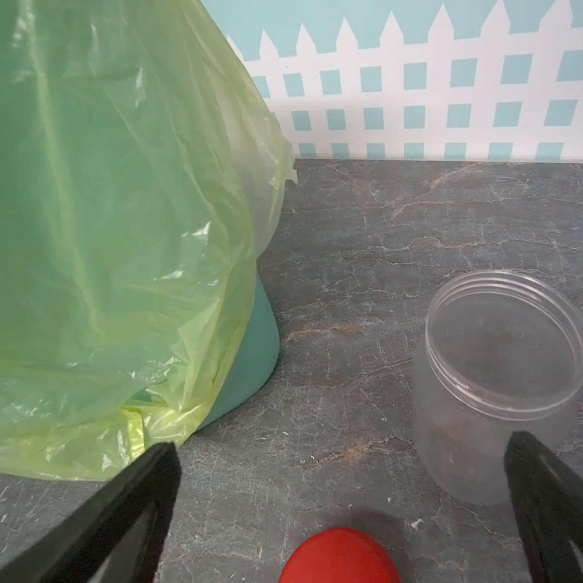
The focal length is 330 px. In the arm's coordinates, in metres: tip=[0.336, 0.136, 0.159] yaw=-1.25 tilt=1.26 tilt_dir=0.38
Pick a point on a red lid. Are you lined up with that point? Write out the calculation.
Red lid: pixel (338, 556)
Going straight down, the gripper lands at: (372, 547)
Offset right in the image ≈ -0.018 m
Offset up in the image ≈ -0.004 m
Image right, in the arm's axes = (cos(yaw), sin(yaw)) = (cos(-1.25), sin(-1.25)) = (0.315, -0.949)
Image up, in the arm's axes = (-sin(yaw), cos(yaw)) = (0.949, 0.315)
Move = offset right · image right + offset up · image up = -0.018 · (0.315, -0.949) + (-0.004) · (0.949, 0.315) = (-0.009, 0.016) m
Target = tip + move = (0.336, 0.136) + (-0.009, 0.016) = (0.327, 0.152) m
Distance to move = √((-0.009)² + 0.016²) = 0.018 m
Lined up (within 0.02 m)? 0.018 < 0.02, so yes
